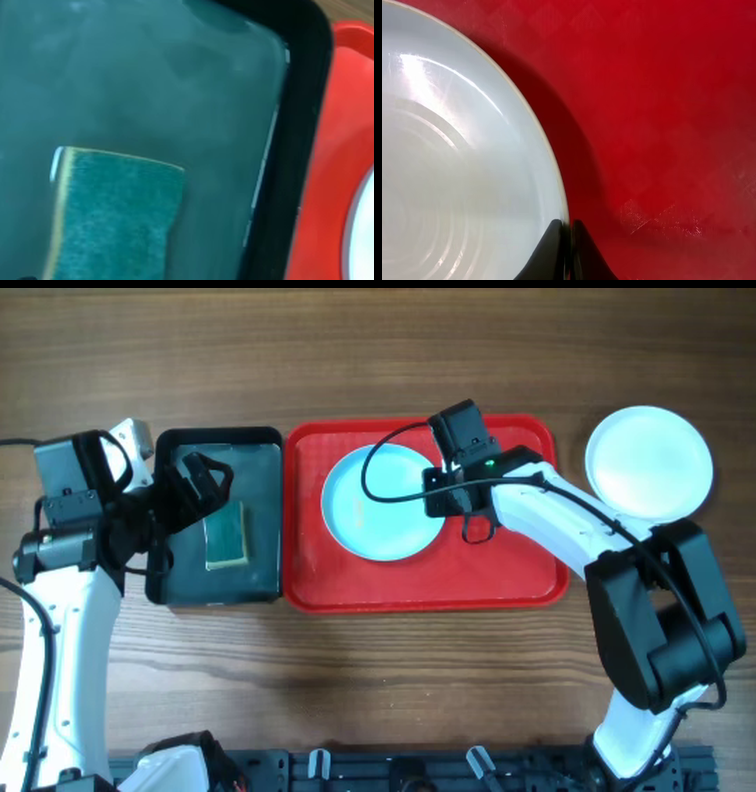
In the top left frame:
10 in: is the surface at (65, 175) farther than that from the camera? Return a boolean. False
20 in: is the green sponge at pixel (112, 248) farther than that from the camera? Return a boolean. False
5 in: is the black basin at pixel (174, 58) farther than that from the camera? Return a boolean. True
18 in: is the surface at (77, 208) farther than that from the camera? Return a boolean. False
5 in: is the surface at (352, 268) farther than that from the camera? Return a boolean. True
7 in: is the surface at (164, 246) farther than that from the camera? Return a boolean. True
